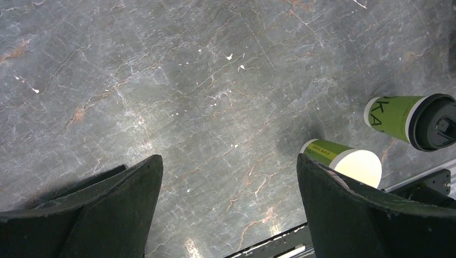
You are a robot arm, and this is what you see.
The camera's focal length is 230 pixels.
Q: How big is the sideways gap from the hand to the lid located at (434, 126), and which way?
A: right by 29.5 cm
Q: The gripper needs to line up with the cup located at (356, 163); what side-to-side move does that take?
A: right by 17.9 cm
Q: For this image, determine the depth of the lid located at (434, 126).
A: roughly 33.1 cm
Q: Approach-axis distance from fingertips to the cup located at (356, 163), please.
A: roughly 8.9 cm
